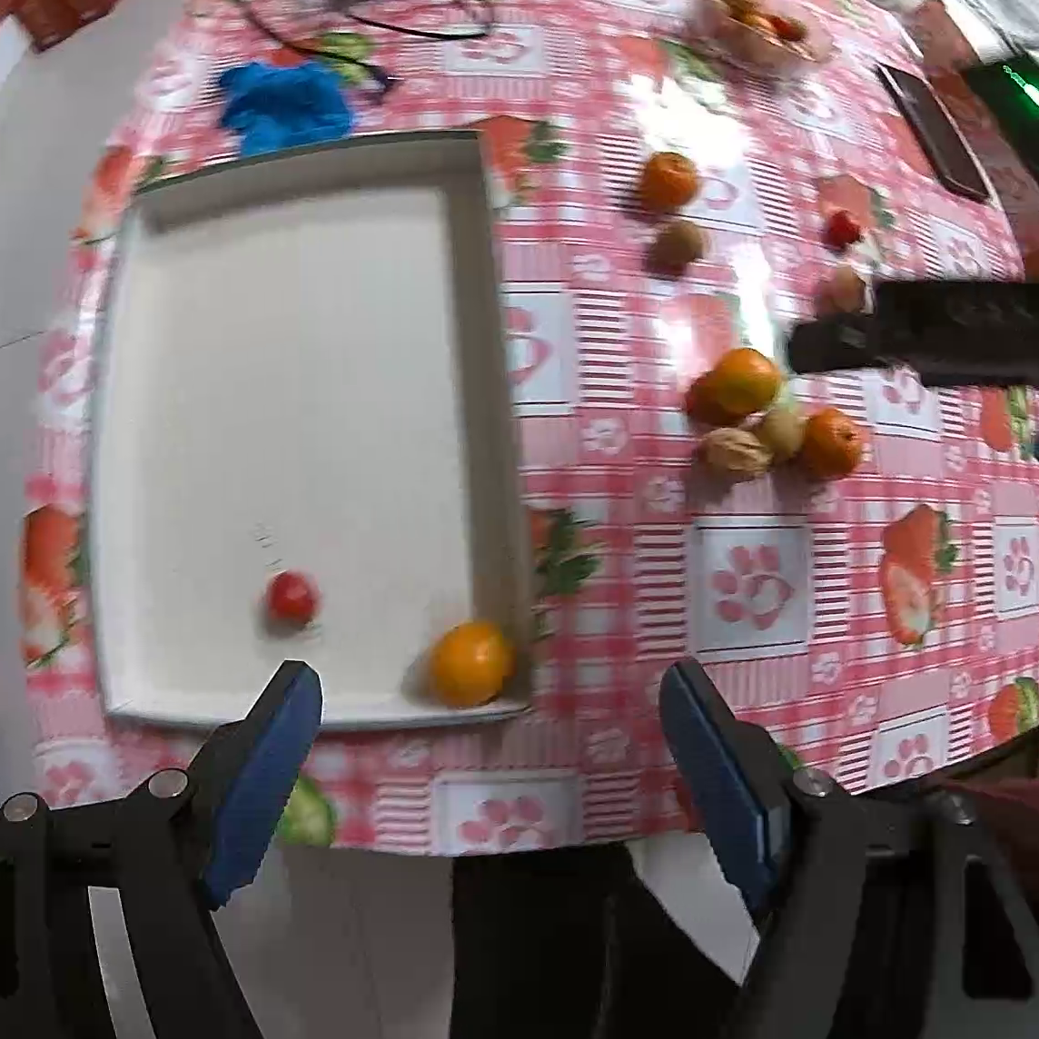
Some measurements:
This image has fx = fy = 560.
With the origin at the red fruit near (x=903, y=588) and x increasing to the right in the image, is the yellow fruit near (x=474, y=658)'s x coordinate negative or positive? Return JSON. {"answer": "negative"}
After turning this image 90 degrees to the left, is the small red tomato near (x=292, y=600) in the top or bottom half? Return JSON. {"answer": "bottom"}
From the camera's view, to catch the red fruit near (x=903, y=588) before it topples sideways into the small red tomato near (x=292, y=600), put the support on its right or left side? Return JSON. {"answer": "left"}
